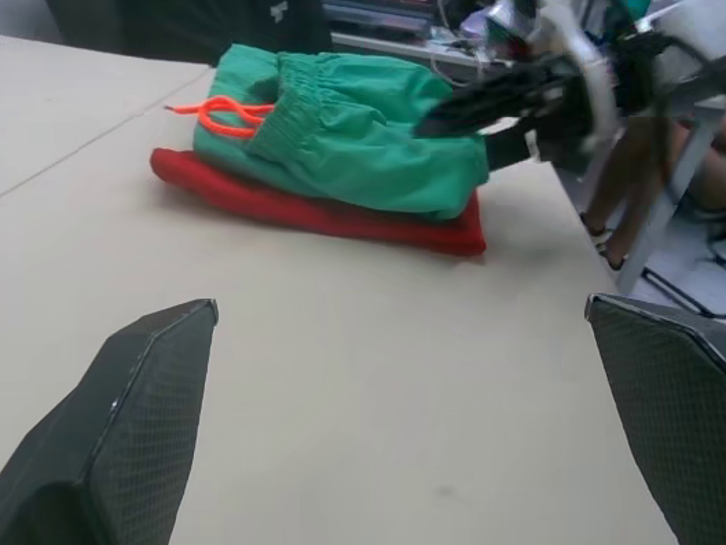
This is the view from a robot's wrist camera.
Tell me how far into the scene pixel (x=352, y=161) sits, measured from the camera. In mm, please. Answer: 330 millimeters from the camera.
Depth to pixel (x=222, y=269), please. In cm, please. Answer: Its depth is about 29.3 centimeters.
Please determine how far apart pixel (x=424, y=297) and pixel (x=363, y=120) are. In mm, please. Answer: It comes to 127 millimeters.
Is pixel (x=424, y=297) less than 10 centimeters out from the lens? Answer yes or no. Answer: No
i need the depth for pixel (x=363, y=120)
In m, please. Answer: Pixel (x=363, y=120) sits about 0.351 meters away.
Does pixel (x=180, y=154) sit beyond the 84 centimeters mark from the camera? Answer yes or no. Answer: No
